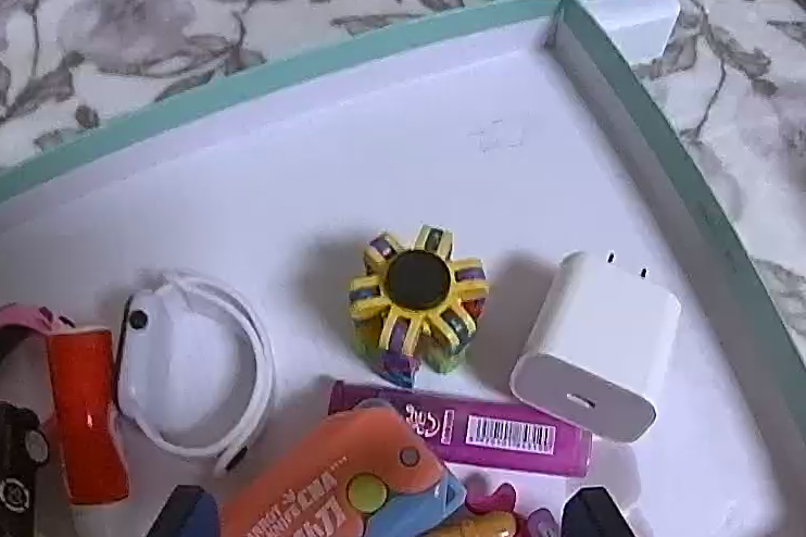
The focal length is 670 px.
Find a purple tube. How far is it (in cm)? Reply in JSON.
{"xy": [470, 431], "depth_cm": 19.6}
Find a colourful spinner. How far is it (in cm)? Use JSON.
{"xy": [416, 306], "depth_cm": 17.8}
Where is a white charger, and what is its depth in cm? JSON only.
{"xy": [595, 360], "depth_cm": 17.6}
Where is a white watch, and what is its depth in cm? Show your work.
Pixel: (193, 371)
Opposite edges: (173, 454), (217, 281)
Apparent size = √((217 − 173)² + (454 − 281)²) = 179 px
Actual size ≈ 5.9 cm
Depth = focal length × actual size ÷ apparent size = 670 × 5.9 ÷ 179 = 22.1 cm
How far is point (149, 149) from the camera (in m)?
0.240
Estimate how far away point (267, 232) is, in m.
0.236
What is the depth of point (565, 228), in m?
0.231
